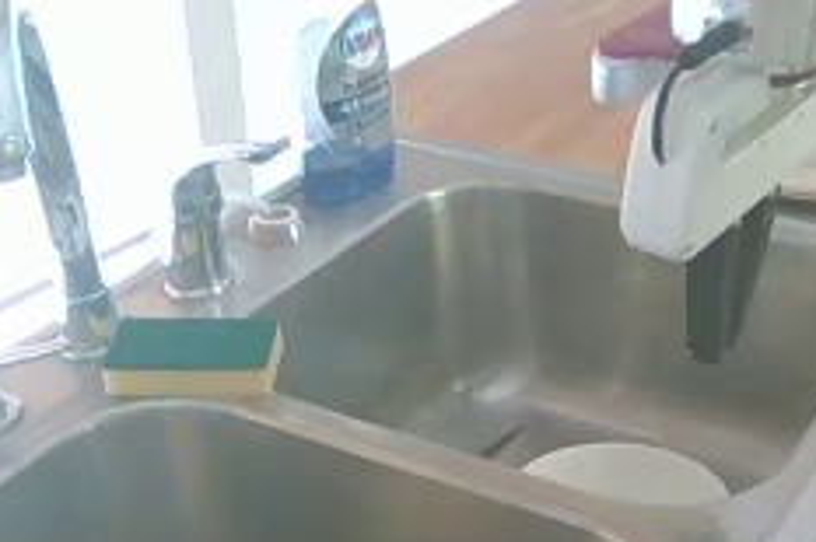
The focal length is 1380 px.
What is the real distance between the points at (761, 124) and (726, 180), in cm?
4.2
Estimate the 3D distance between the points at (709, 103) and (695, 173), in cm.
3.0
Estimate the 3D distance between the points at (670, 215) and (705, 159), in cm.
2.9
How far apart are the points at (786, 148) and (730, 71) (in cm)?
8.0
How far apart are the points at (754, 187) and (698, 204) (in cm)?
6.5
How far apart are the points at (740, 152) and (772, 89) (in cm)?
3.3
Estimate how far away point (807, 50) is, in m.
0.62
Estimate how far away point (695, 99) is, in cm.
60.2
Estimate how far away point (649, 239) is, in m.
0.63
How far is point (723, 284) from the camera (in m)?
0.70
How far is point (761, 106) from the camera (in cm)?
65.1
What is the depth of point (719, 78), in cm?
61.8
